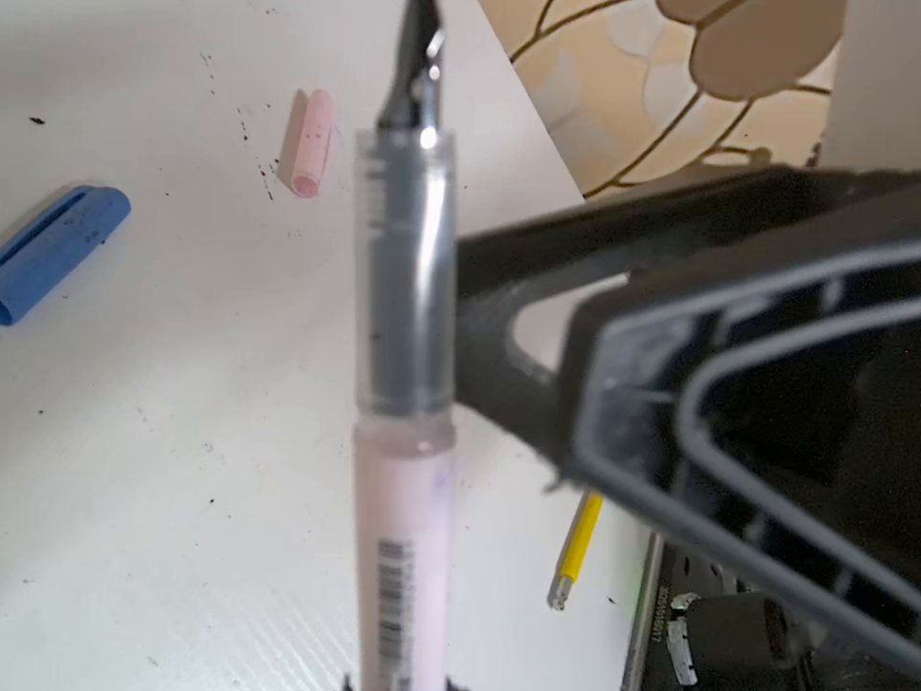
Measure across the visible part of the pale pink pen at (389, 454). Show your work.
Physical span ≈ 1.1 cm
Edge pixels: (354, 454), (453, 454)
Span in pixels = 453 - 354 = 99 px
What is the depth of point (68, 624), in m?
0.17
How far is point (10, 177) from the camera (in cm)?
19.9
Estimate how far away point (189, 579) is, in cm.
20.1
